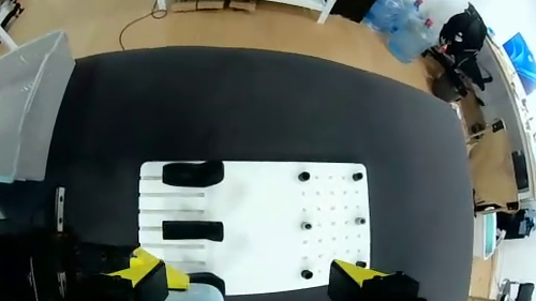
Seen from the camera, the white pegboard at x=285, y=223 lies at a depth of 26.5 centimetres.
